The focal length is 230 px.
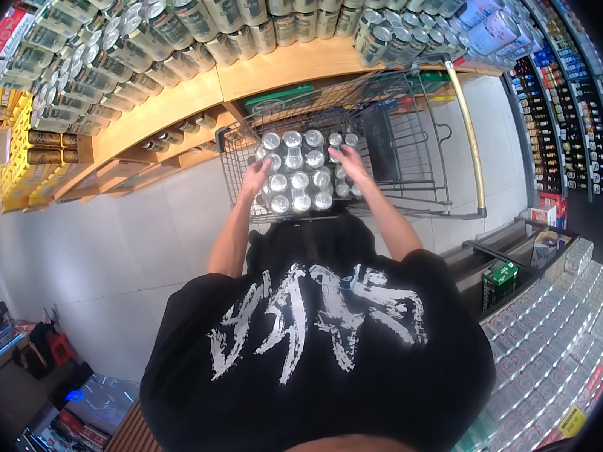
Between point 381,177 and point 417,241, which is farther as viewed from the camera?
point 381,177

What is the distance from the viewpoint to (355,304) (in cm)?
32.4

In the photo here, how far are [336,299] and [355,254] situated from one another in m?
0.179

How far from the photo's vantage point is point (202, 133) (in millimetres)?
921

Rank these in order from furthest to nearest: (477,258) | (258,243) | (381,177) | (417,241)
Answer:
(477,258) → (381,177) → (258,243) → (417,241)

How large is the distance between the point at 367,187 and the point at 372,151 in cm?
36.5

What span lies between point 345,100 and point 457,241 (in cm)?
129.2

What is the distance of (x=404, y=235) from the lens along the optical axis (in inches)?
17.63

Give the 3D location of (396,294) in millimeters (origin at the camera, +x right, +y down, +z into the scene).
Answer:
(141, 101, 312)

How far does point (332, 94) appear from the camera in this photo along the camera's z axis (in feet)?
2.195

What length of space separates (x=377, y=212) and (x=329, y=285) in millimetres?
229

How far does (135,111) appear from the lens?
1.889 feet

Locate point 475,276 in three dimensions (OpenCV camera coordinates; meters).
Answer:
(1.015, 0.294, 1.039)

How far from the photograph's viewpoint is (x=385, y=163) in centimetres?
77.4

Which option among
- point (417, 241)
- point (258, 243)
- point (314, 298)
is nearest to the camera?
point (314, 298)

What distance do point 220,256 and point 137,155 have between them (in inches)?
30.01

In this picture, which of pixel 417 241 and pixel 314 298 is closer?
pixel 314 298

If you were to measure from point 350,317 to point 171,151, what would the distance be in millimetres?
1046

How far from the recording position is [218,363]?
22.4 cm

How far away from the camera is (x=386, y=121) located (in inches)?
27.84

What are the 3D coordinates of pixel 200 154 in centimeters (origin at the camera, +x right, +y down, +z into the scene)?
(-59.9, -42.7, 123.6)

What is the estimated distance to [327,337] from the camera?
25.0 cm
